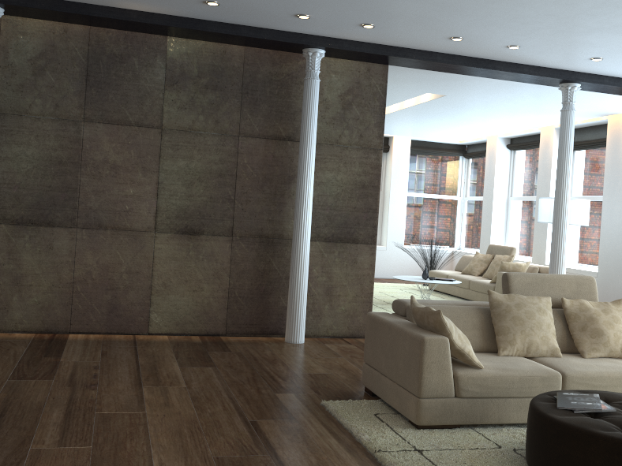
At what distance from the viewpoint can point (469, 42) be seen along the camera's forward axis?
655cm

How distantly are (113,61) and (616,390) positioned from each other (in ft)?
16.8

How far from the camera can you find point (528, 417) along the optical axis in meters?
3.77

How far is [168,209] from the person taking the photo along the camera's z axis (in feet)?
22.3

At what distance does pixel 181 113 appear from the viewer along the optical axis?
6795 mm

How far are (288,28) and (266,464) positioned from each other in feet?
14.0

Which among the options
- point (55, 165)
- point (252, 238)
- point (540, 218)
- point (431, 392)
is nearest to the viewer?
point (431, 392)

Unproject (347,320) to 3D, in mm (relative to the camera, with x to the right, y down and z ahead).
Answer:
(385, 916, 7355)

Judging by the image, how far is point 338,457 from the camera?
3.76m

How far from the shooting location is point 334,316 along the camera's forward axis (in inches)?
288

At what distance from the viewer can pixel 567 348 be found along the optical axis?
16.8 ft

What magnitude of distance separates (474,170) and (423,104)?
5.22m

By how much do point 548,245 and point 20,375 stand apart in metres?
9.21

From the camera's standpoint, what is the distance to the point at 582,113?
1018 cm

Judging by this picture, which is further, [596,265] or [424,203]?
[424,203]

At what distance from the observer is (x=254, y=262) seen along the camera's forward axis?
7.06 m

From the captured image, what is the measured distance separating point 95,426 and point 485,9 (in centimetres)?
415

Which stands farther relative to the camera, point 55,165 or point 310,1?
point 55,165

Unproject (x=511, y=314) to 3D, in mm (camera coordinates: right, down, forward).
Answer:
(1409, 572, 4935)

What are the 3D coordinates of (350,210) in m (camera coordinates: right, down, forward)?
(0.42, -0.24, 7.31)

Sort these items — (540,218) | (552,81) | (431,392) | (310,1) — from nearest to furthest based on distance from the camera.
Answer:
(431,392) → (310,1) → (552,81) → (540,218)

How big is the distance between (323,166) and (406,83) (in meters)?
2.28

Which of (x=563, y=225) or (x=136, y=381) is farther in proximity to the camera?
(x=563, y=225)
